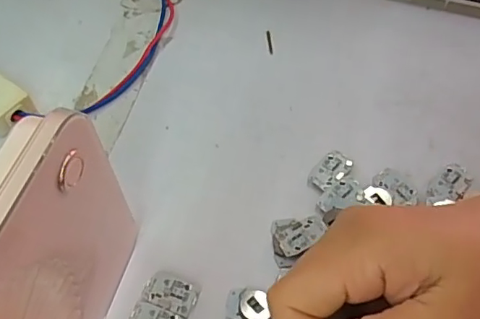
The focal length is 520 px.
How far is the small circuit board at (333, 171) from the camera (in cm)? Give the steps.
Opposite edges: (345, 156), (315, 189)
Physical size ≈ 2.9 cm
Size in pixels = √((345 - 315)² + (189 - 156)²) = 45 px
Depth = focal length · physical size / size in pixels = 520 · 2.9 / 45 = 33.5 cm
